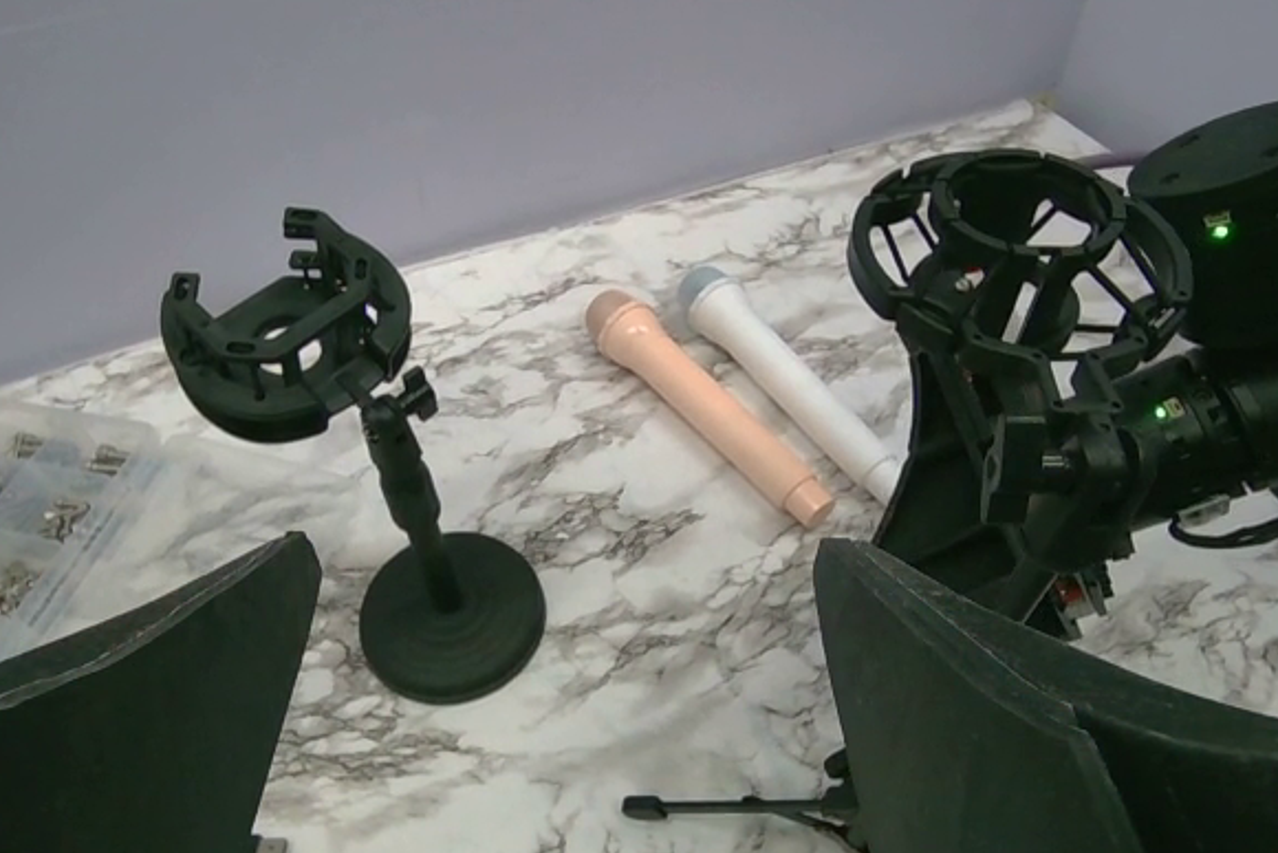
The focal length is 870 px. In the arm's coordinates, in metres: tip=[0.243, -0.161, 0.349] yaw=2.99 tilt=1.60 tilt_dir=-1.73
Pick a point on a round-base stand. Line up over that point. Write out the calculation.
Round-base stand: pixel (437, 653)
Going straight down, the gripper lands: below the image
Offset right in the image ≈ -0.095 m
Offset up in the image ≈ 0.156 m
Image right, in the arm's axes = (cos(yaw), sin(yaw)) = (cos(2.99), sin(2.99)) = (-0.989, 0.151)
Image up, in the arm's axes = (-sin(yaw), cos(yaw)) = (-0.151, -0.989)
Move = offset right × image right + offset up × image up = -0.095 × (-0.989, 0.151) + 0.156 × (-0.151, -0.989) = (0.070, -0.169) m
New position = tip + move = (0.243, -0.161) + (0.070, -0.169) = (0.313, -0.330) m
Distance to move = √(0.070² + (-0.169)²) = 0.183 m
Lined up before the move (within 0.02 m)? 0.183 ≥ 0.02, so no
